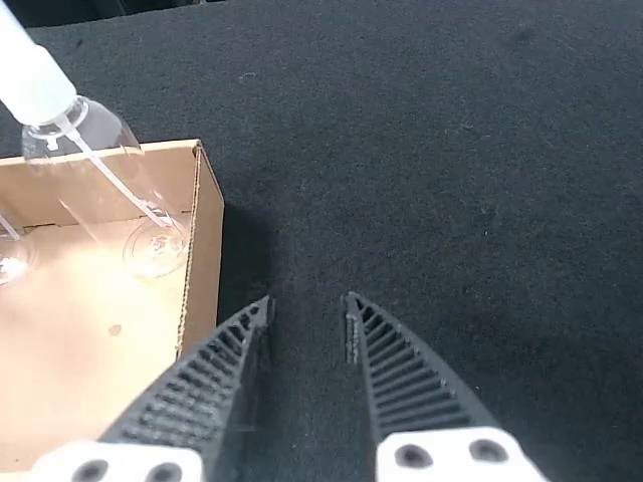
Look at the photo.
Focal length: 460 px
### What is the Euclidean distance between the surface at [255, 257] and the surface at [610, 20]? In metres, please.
0.31 m.

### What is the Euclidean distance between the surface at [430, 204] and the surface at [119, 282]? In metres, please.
0.19 m.

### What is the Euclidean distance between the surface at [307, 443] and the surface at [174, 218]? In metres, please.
0.15 m.

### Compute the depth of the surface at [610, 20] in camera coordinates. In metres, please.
0.33 m.

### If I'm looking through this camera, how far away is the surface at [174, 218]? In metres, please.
0.28 m.

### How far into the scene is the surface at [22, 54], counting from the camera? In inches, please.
6 in.

